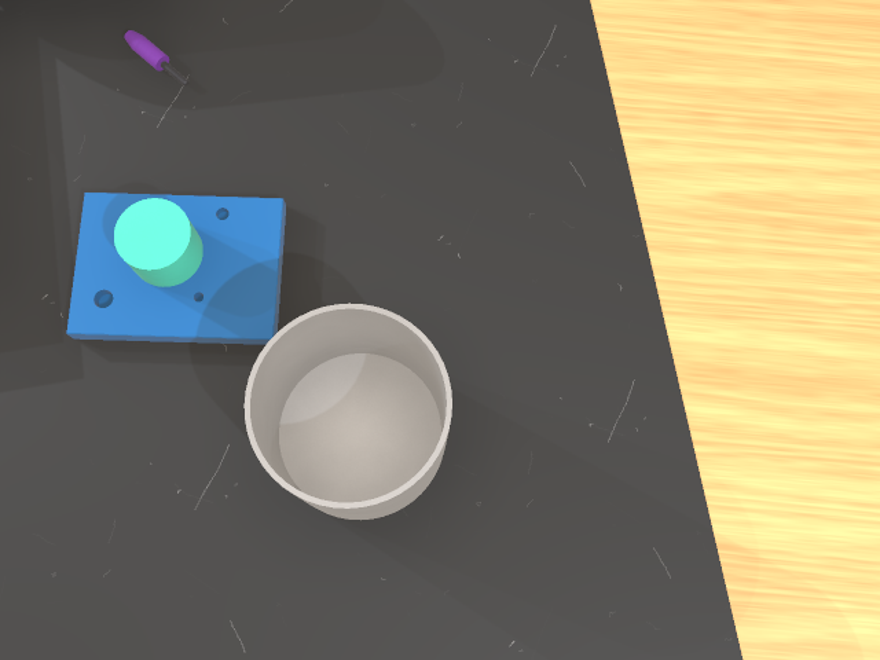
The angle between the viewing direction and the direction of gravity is 15 deg.
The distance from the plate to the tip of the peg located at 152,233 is 1.0 inches.
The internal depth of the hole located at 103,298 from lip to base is 0.3 inches.
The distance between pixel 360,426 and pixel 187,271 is 4.4 inches.
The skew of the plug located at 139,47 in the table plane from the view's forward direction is 54 deg.
